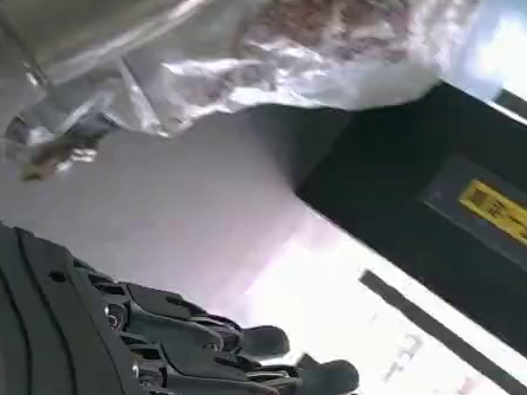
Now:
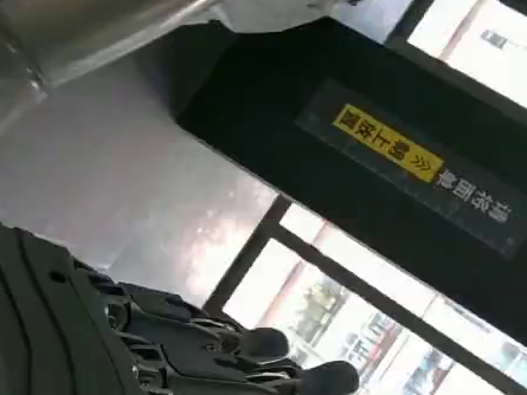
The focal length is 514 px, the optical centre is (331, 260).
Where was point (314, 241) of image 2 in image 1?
[401, 288]
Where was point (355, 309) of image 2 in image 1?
[435, 353]
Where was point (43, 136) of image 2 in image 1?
[171, 216]
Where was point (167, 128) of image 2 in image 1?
[283, 198]
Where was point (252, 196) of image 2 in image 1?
[350, 256]
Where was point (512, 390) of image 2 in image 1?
out of view
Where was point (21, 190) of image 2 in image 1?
[146, 267]
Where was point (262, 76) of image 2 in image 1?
[384, 148]
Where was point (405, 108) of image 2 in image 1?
out of view
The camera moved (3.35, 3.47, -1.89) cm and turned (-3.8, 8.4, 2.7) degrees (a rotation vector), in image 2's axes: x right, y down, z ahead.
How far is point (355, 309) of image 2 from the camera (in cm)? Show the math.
Match in image 1: (435, 353)
Lens distortion: small
Corrected for the turn = (435, 353) rotated by (3.8, -8.4, -2.7) degrees = (361, 314)
Shift in x = 361 - 355 = 6 px, too small to triangulate
Depth by eye: about 258.7 cm
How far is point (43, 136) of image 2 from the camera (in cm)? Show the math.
Match in image 1: (171, 216)
Lens distortion: small
Corrected for the turn = (171, 216) rotated by (3.8, -8.4, -2.7) degrees = (79, 188)
Shift in y = 188 - 136 = 52 px
Pixels from centre = 188 - 260 = -72 px
Depth = (focal length * move down - pixels from centre * move ahead) / shift = (514 * 3.47 - (-72) * (-1.89)) / 52 = (1783.58 - 136.08) / 52 = 1647.5 / 52 = 31.7 cm
